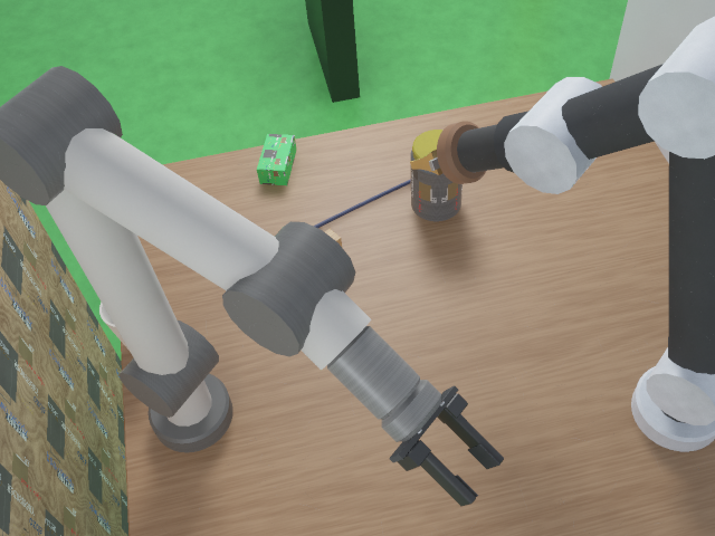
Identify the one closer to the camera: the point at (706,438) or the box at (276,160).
The point at (706,438).
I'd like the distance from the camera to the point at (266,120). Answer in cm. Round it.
241 cm.
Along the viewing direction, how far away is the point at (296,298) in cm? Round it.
66 cm.
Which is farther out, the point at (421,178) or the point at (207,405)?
The point at (421,178).
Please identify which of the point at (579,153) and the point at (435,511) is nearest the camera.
The point at (579,153).
